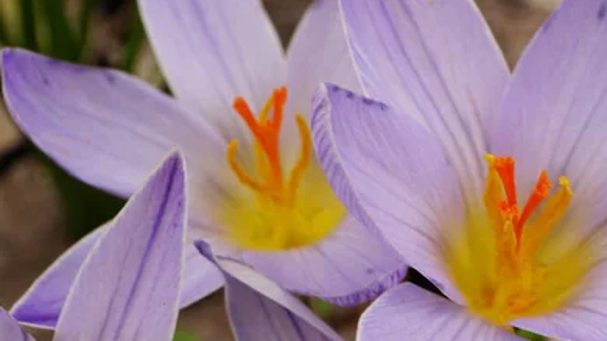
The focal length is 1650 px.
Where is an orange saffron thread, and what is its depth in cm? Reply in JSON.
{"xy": [271, 150], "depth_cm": 15.0}
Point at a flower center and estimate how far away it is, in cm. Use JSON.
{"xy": [515, 248], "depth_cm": 14.0}
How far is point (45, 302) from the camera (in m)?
0.133
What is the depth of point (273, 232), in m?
0.153
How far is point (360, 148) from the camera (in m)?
0.127
